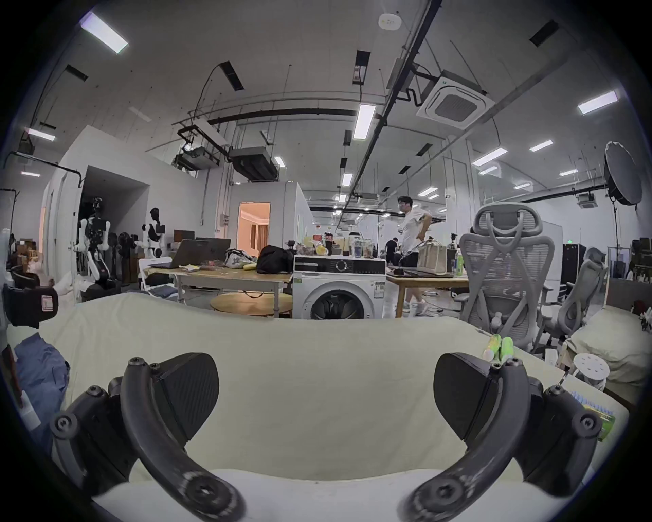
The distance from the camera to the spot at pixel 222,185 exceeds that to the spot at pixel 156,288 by 3.86m.
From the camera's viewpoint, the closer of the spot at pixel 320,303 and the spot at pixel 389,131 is the spot at pixel 320,303.
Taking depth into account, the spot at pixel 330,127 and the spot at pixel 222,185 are 4.11m apart.
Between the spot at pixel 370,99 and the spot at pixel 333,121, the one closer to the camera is the spot at pixel 370,99.
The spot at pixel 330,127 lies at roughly 5.65m from the camera.
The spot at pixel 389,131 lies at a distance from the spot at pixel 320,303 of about 6.77m.
